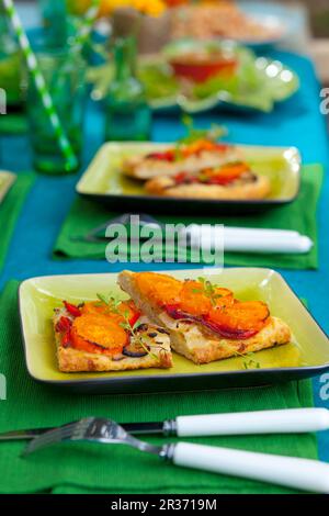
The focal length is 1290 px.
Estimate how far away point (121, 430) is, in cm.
86.6
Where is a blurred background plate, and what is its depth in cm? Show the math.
Pixel: (136, 197)
Opposite edges: (79, 181), (298, 179)
Apparent span = √((298 − 79)² + (181 − 179)²) = 219 px
Actual span ≈ 22.7 cm
Distance from the camera = focal length × actual span ÷ apparent span = 1290 × 22.7 ÷ 219 = 133.7 cm
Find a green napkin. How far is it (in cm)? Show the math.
Pixel: (267, 220)
Opposite edges: (58, 237), (315, 222)
Apparent span = √((315 − 58)² + (237 − 222)²) = 257 px
Actual span ≈ 25.2 cm
Distance from the camera = focal length × actual span ÷ apparent span = 1290 × 25.2 ÷ 257 = 126.5 cm
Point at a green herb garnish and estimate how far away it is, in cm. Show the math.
Pixel: (207, 290)
Opposite edges: (197, 279), (217, 299)
Apparent span = √((217 − 197)² + (299 − 279)²) = 28 px
Actual span ≈ 2.1 cm
Distance from the camera = focal length × actual span ÷ apparent span = 1290 × 2.1 ÷ 28 = 96.8 cm
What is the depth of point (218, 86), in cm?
167.0
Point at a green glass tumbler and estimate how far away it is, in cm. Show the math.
Pixel: (65, 104)
Opposite edges: (52, 174), (64, 47)
Apparent span = √((64 − 52)² + (174 − 47)²) = 128 px
Actual span ≈ 13.9 cm
Distance from the camera = focal length × actual span ÷ apparent span = 1290 × 13.9 ÷ 128 = 140.1 cm
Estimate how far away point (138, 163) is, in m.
1.336
